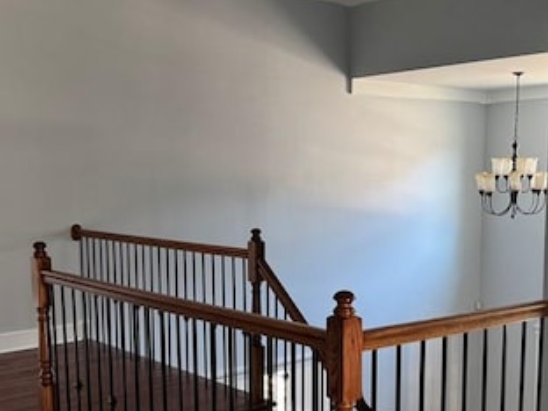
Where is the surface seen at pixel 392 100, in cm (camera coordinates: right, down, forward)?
(115, -100, 759)

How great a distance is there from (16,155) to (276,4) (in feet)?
8.47

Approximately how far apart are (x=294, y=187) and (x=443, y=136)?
205cm

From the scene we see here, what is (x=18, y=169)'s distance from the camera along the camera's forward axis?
5489 mm

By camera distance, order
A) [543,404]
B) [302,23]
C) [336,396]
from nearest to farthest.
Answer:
[336,396]
[543,404]
[302,23]

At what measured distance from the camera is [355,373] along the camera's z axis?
2.18m

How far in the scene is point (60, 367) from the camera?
16.8 feet

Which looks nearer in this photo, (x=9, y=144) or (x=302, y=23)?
(x=9, y=144)

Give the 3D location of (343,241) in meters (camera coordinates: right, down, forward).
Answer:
(0.66, 0.34, 7.27)

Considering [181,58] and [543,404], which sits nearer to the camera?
[543,404]

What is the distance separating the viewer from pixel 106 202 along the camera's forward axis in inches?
232

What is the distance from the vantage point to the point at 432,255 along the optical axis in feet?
26.4

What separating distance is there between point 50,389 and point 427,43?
4331 millimetres

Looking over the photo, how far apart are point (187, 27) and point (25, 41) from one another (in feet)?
4.22

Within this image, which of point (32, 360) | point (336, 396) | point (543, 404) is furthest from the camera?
point (32, 360)

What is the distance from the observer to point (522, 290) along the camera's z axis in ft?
26.5

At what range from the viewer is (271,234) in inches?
268

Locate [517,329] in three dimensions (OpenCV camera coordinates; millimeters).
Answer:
(2019, 1027, 6292)

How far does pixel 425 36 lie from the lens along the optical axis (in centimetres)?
657

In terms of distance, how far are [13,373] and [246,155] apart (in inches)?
104

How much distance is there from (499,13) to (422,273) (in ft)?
9.52

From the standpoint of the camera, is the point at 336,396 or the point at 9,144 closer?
the point at 336,396

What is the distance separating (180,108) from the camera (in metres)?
6.21
